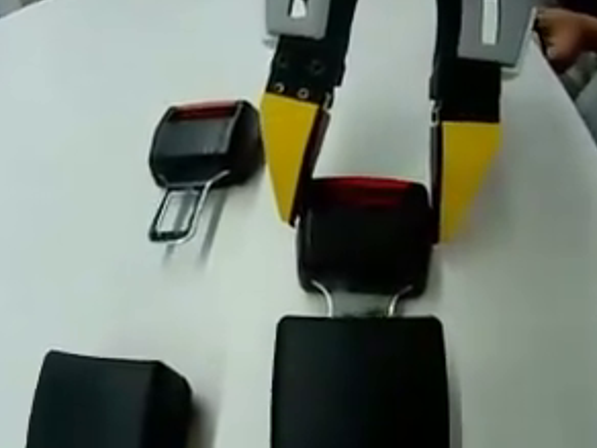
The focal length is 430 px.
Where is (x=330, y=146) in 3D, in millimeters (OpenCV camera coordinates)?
(16, -42, 231)

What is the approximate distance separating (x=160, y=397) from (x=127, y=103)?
0.228 meters

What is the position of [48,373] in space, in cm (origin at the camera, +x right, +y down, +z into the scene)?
(-8.8, 4.7, 12.6)

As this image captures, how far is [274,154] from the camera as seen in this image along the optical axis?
0.544 feet

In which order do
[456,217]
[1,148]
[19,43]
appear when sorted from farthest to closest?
[19,43] → [1,148] → [456,217]

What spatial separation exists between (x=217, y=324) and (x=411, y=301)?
78 mm

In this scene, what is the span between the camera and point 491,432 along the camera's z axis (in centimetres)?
12.9

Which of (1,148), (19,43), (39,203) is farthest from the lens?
(19,43)

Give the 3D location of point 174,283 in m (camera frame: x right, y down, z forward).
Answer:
(-0.054, 0.024, 0.182)

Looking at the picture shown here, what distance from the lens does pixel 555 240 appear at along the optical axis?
0.593 feet

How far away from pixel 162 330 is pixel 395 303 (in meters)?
0.095

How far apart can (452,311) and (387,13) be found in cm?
29.7

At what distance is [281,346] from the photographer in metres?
0.127

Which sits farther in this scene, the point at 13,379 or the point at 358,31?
the point at 358,31

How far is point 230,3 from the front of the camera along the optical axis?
1.314ft

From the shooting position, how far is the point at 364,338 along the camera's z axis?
12.3cm

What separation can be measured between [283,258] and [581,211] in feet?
0.505

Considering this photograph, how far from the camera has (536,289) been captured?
0.541 ft

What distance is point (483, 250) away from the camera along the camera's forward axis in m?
0.180

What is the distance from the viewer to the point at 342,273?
6.31 inches

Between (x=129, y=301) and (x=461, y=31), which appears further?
(x=129, y=301)

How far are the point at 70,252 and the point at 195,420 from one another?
0.372ft
